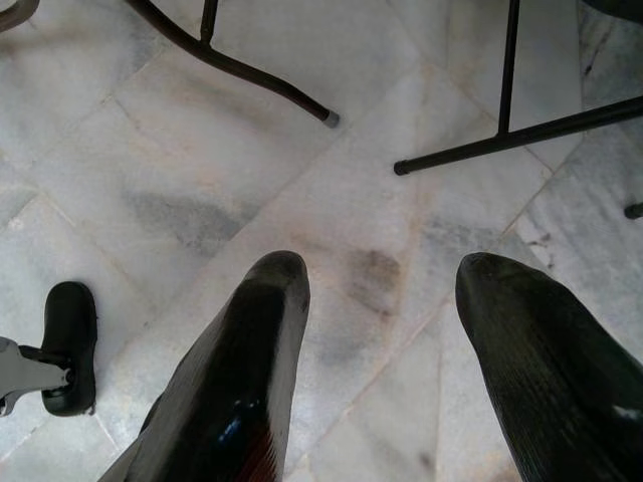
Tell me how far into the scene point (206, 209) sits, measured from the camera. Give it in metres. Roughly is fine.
about 0.67 m
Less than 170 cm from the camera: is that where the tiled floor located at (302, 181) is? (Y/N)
Y
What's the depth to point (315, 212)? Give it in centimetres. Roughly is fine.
about 68 cm
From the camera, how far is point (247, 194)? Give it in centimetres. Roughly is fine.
about 67 cm
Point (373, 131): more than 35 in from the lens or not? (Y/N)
N
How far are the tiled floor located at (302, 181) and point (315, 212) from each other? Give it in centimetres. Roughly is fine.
about 6 cm
